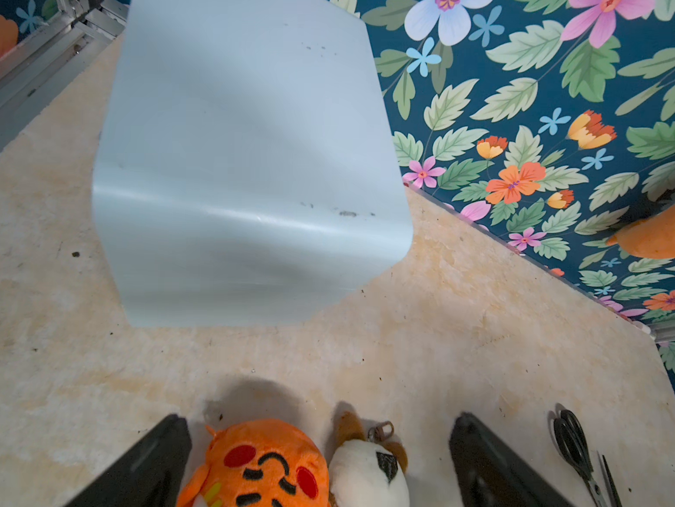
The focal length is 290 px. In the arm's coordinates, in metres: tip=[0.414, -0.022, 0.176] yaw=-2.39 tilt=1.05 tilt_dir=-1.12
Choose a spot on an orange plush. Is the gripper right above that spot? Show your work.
Orange plush: at (262, 475)
Where the gripper would land: (238, 431)
Gap right in the picture ~ 0.013 m
Gap up in the picture ~ -0.022 m
Picture right, in the arm's axes = (cos(yaw), sin(yaw)) = (cos(-2.39), sin(-2.39)) = (-0.731, -0.683)
Picture up, in the arm's axes = (-sin(yaw), cos(yaw)) = (0.683, -0.731)
Move = gap right * picture right + gap up * picture up = 0.013 * (-0.731, -0.683) + (-0.022) * (0.683, -0.731) = (-0.025, 0.007) m
Goal = tip + move = (0.414, -0.022) + (-0.025, 0.007) = (0.389, -0.015) m
Distance to move = sqrt((-0.025)**2 + 0.007**2) = 0.026 m
Lined up (within 0.02 m)? 0.026 >= 0.02, so no
